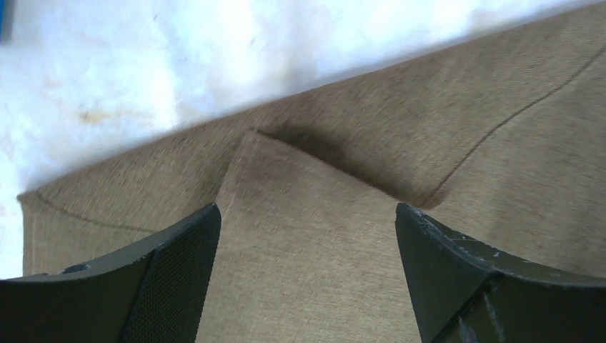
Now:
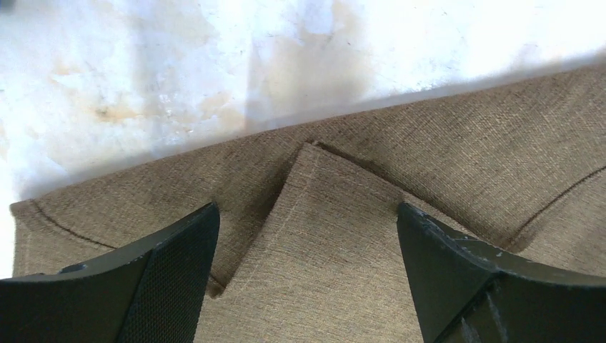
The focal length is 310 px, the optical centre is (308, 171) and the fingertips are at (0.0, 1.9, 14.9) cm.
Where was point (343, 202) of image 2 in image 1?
[282, 178]
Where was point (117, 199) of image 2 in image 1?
[97, 183]
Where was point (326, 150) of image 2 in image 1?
[264, 135]
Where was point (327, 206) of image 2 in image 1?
[268, 182]
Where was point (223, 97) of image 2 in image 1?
[176, 95]
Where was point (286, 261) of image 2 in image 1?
[241, 232]
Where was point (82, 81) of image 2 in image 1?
[66, 93]
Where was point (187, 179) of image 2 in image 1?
[151, 162]
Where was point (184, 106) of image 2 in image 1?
[146, 105]
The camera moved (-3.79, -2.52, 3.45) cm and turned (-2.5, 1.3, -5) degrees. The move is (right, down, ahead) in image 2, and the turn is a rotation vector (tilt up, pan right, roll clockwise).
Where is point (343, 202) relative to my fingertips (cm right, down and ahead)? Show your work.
Match in image 1: (282, 178)
Lens distortion: small
Corrected for the turn = (282, 178) rotated by (2.5, -1.3, 5) degrees = (275, 162)
Shift in x = 275 - 343 = -68 px
Pixels from centre = 275 - 308 = -33 px
Depth = (focal length · move right - pixels from centre · move ahead) / shift = (310 · (-3.79) - (-33) · 3.45) / (-68) = (-1174.9 - (-113.85)) / (-68) = -1061.05 / (-68) = 15.6 cm
Right of the camera = (x - centre x) · depth / focal length = (343 - 308) · 15.6 / 310 = 1.8 cm
Down from the camera = (y - centre y) · depth / focal length = (202 - 171) · 15.6 / 310 = 1.6 cm
Offset = (right, down, depth) - fingertips = (1.8, 1.6, 15.6) - (0.0, 1.9, 14.9) = (1.8, -0.3, 0.7) cm
If I closed now, would that point be between the fingertips? maybe
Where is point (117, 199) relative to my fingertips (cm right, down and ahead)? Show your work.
Match in image 1: (97, 183)
Lens distortion: small
Corrected for the turn = (97, 183) rotated by (2.5, -1.3, 5) degrees = (87, 151)
Shift in y = 151 - 199 = -48 px
Pixels from centre = 151 - 171 = -20 px
Depth = (focal length · move down - pixels from centre · move ahead) / shift = (310 · (-2.52) - (-20) · 3.45) / (-48) = (-781.2 - (-69)) / (-48) = -712.2 / (-48) = 14.8 cm
Right of the camera = (x - centre x) · depth / focal length = (117 - 308) · 14.8 / 310 = -9.1 cm
Down from the camera = (y - centre y) · depth / focal length = (199 - 171) · 14.8 / 310 = 1.3 cm
Offset = (right, down, depth) - fingertips = (-9.1, 1.3, 14.8) - (0.0, 1.9, 14.9) = (-9.1, -0.6, -0.1) cm
If I closed now, would that point be between the fingertips? no
